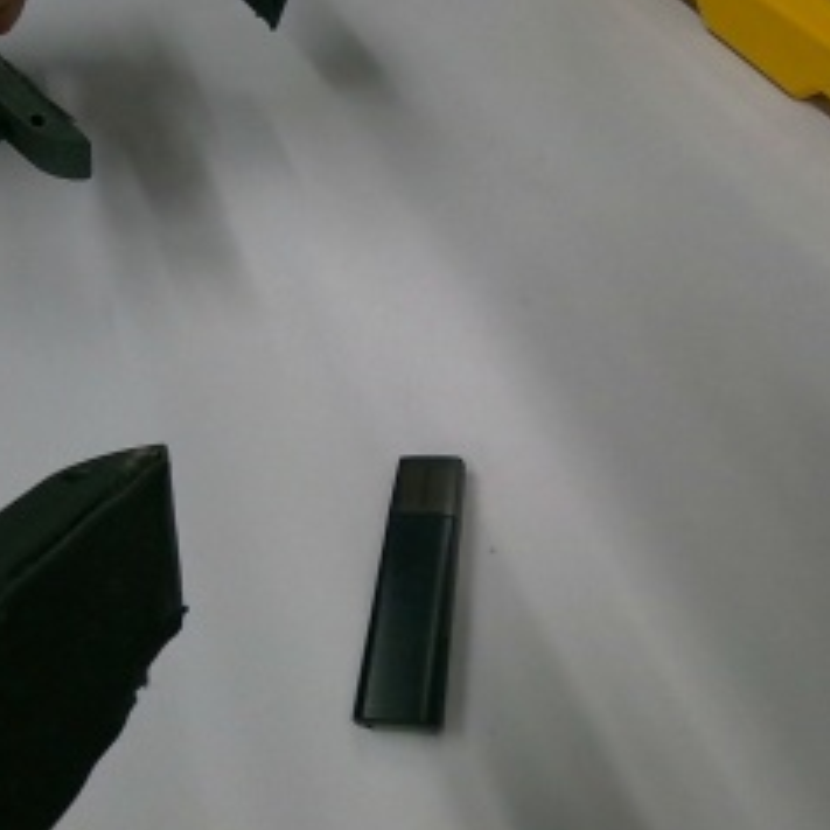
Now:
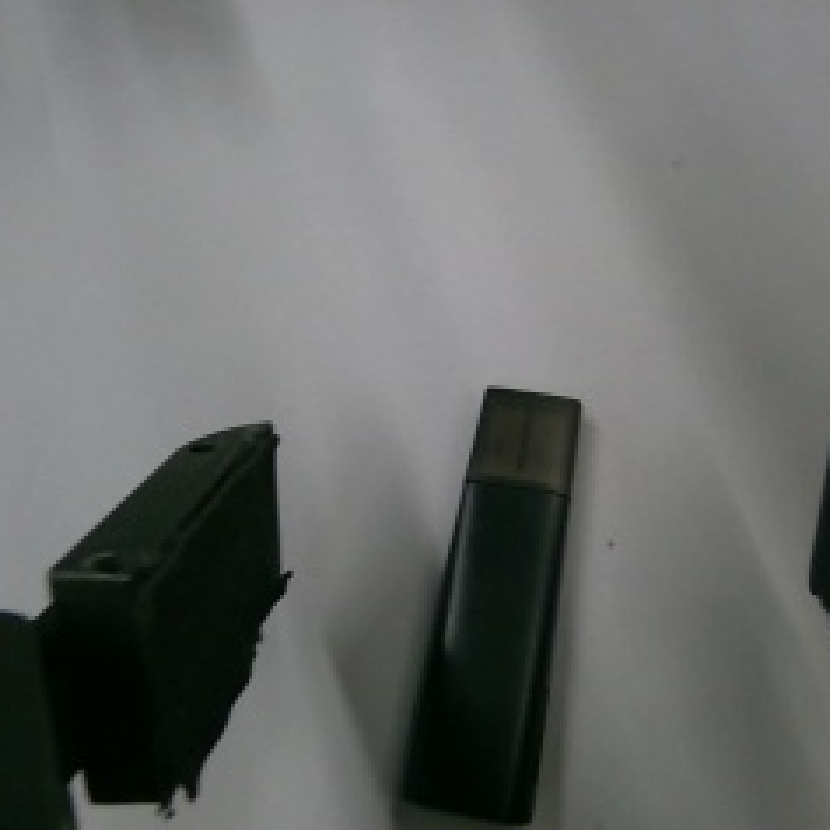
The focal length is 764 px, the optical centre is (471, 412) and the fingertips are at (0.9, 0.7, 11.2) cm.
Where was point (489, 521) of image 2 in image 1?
[404, 539]
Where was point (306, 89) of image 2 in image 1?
[274, 273]
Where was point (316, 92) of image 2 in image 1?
[282, 275]
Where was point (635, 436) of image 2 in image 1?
[504, 477]
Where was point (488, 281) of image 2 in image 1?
[400, 392]
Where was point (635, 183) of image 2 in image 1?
[496, 316]
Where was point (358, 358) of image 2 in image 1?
[316, 453]
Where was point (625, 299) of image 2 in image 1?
[492, 390]
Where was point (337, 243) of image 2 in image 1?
[299, 378]
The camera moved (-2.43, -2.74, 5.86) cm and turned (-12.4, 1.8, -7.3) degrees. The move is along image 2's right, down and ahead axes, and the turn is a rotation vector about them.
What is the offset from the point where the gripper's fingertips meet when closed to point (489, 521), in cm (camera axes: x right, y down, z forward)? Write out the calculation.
In image 1: (404, 539)
Lens distortion: small
Without the rotation = (404, 539) rotated by (12.4, -1.8, 7.3) degrees = (376, 362)
Shift in y = 362 − 521 = -159 px
Pixels from centre = 362 − 412 = -50 px
Depth = (focal length × move down − pixels from centre × move ahead) / shift = (764 × (-2.74) − (-50) × 5.86) / (-159) = (-2093.36 − (-293)) / (-159) = -1800.36 / (-159) = 11.3 cm
Right of the camera = (x − centre x) × depth / focal length = (489 − 471) × 11.3 / 764 = 0.3 cm
Down from the camera = (y − centre y) × depth / focal length = (521 − 412) × 11.3 / 764 = 1.6 cm
Offset = (right, down, depth) − fingertips = (0.3, 1.6, 11.3) − (0.9, 0.7, 11.2) = (-0.6, 0.9, 0.1) cm
Is that point where the fingertips would close? yes
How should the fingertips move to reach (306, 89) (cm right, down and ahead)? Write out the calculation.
In image 1: (274, 273)
Lens distortion: small
Without the rotation = (274, 273) rotated by (12.4, -1.8, 7.3) degrees = (265, 62)
Shift in x = 265 − 306 = -41 px
Pixels from centre = 265 − 471 = -206 px
Depth = (focal length × move right − pixels from centre × move ahead) / shift = (764 × (-2.43) − (-206) × 5.86) / (-41) = (-1856.52 − (-1207.16)) / (-41) = -649.36 / (-41) = 15.8 cm
Right of the camera = (x − centre x) × depth / focal length = (306 − 471) × 15.8 / 764 = -3.4 cm
Down from the camera = (y − centre y) × depth / focal length = (89 − 412) × 15.8 / 764 = -6.7 cm
Offset = (right, down, depth) − fingertips = (-3.4, -6.7, 15.8) − (0.9, 0.7, 11.2) = (-4.3, -7.4, 4.6) cm
Is that point where the fingertips would close? no
